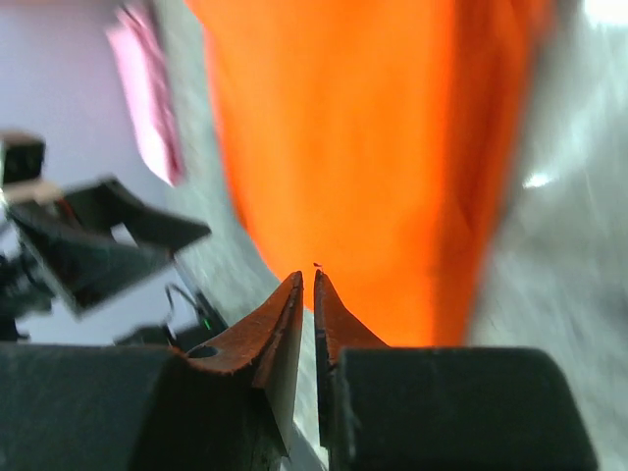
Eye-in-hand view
[request] Camera-to-point (322, 81) range? Reply in plain English.
[reply] 17.2 centimetres.
[request] Camera-to-point (179, 139) range? Reply in plain English.
[reply] 52.2 centimetres.
[request] Camera-to-point (411, 240) range? Reply in plain English.
[reply] 15.6 centimetres.
[request] Camera-to-point (436, 258) range? Reply in plain English.
[reply] 15.0 centimetres.
[request] Camera-to-point (559, 199) range? Reply in plain English.
[reply] 12.2 centimetres.
[request] Camera-to-point (598, 428) range? Reply in plain English.
[reply] 13.1 centimetres.
[request] Give an estimate of the distance between point (436, 258) and point (411, 240). Reply in plain English.
[reply] The distance is about 1.2 centimetres.
